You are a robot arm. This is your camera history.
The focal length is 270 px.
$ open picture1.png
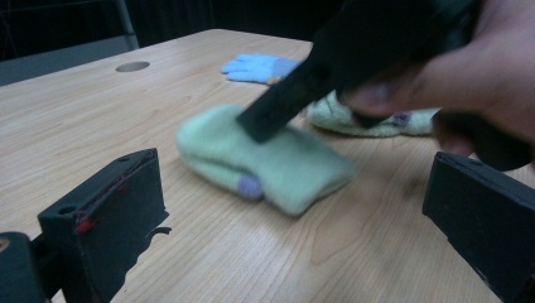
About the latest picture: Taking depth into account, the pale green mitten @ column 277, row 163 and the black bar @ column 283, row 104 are 42 mm apart.
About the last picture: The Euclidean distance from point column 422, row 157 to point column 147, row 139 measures 230 mm.
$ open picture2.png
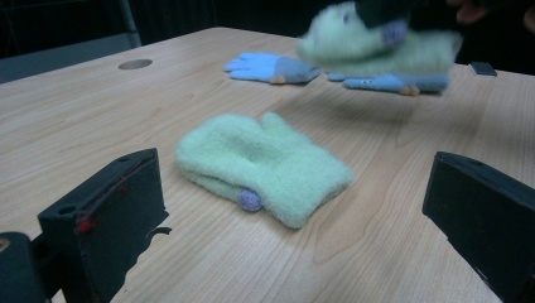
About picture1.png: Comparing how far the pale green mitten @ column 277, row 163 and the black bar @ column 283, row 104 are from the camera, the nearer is the black bar.
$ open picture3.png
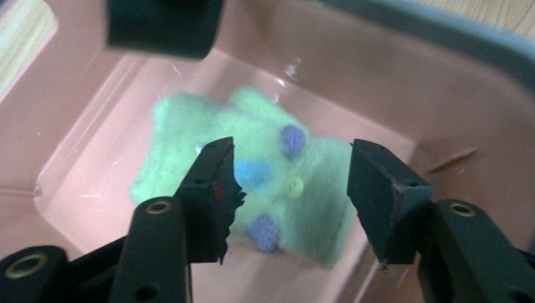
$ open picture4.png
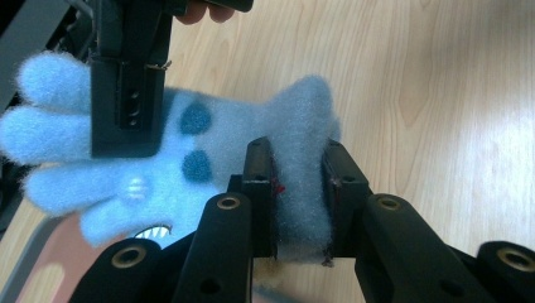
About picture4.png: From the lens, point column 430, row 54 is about 241 mm away.
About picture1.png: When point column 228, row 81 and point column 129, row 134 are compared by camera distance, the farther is point column 228, row 81.
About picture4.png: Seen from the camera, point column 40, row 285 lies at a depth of 300 mm.
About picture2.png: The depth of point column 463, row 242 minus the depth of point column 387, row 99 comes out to -218 mm.
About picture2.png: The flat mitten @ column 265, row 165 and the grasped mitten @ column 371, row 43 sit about 116 mm from each other.
